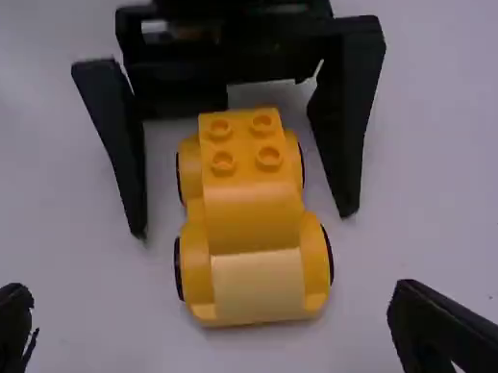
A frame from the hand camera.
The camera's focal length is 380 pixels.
Input: Which way should the end effector shift to line up with the studded yellow block at pixel x=254, y=260, left or right?
[A] right
[B] left
Output: A
Input: By how much should the gripper move forward to bring its tips level with the studded yellow block at pixel x=254, y=260?
[A] 33 mm
[B] 72 mm
Output: A
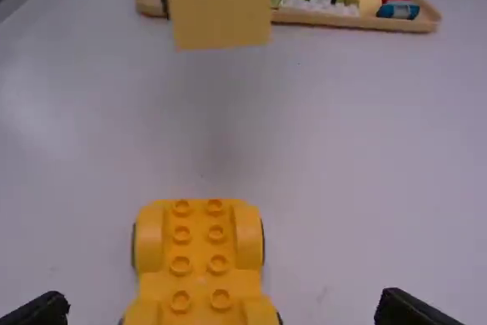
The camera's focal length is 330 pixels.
Input: By how much should the gripper move forward to bring its tips level with the paler yellow block at pixel x=212, y=17?
[A] 107 mm
[B] 69 mm
[C] 44 mm
[D] 28 mm
Output: C
